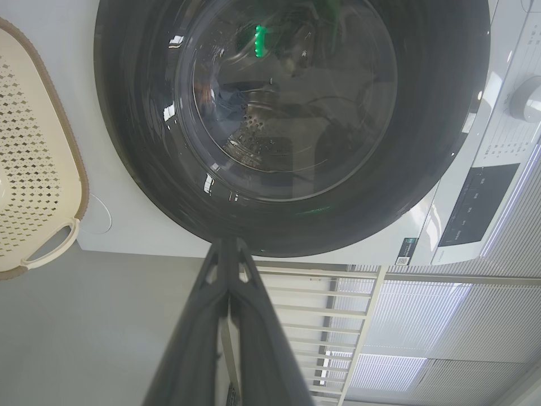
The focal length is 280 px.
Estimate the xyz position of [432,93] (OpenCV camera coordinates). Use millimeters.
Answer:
(183, -124, 328)

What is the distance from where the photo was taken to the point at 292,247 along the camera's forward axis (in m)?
0.436

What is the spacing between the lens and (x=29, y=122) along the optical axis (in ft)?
1.127

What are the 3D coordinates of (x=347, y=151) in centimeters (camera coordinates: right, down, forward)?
(10.6, -7.0, 39.8)

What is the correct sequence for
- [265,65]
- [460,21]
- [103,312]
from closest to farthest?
[460,21], [265,65], [103,312]

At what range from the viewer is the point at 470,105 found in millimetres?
319

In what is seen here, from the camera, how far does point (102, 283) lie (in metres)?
0.653

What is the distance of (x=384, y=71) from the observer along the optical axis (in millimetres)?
346

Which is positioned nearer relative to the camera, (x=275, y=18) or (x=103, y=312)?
(x=275, y=18)

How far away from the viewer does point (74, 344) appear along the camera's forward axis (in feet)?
1.778

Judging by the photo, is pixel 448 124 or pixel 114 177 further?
pixel 114 177

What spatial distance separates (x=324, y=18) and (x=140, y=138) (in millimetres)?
275

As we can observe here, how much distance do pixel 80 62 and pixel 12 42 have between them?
7.8cm

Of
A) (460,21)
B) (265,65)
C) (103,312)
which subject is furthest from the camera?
(103,312)

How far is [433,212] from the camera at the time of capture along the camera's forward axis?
0.455 m

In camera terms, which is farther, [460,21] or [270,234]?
[270,234]

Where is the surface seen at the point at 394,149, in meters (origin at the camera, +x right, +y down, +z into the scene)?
(0.159, -0.068, 0.373)

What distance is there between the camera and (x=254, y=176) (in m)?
0.435

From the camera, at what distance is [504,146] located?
0.399 metres

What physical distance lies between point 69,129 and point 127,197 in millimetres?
141

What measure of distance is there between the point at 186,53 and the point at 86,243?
42.2 centimetres

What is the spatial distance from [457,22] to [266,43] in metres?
0.204

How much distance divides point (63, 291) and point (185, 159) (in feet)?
1.342
